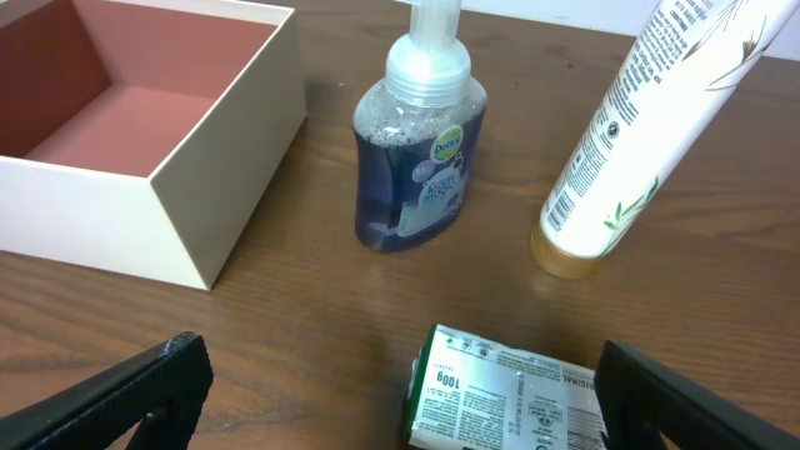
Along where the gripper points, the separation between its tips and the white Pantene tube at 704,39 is 9.2 centimeters.
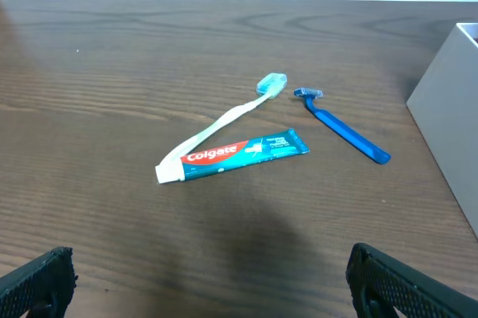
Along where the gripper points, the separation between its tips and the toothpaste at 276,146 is 18.2 centimeters.
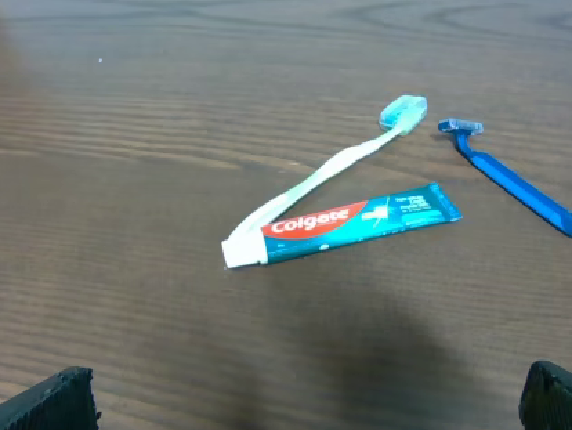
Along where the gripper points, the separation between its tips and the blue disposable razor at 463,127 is 24.7 centimeters.
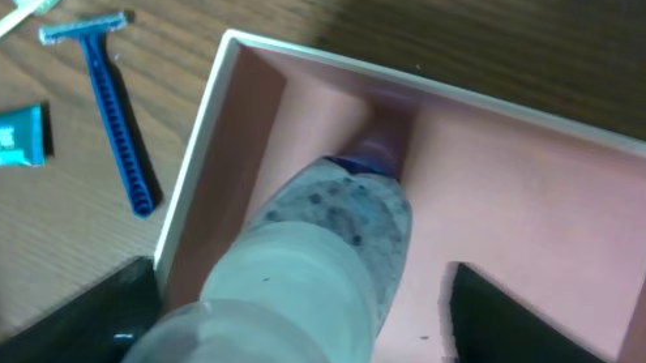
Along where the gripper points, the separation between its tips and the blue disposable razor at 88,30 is 16.6 centimeters.
